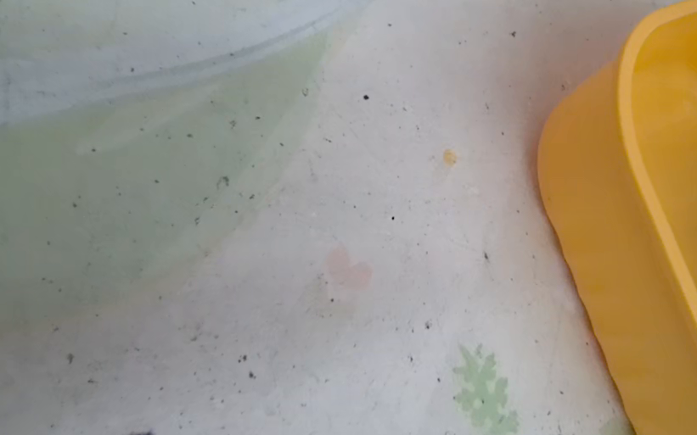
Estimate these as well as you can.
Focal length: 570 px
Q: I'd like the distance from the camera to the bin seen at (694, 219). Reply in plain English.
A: Roughly 26 cm.
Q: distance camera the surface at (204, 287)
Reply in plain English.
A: It's about 19 cm away.
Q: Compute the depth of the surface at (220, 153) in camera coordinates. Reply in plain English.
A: Maybe 20 cm.
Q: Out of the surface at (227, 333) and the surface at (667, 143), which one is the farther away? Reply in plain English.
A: The surface at (667, 143), by depth.
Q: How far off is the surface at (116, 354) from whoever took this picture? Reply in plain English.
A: It's 18 cm away.
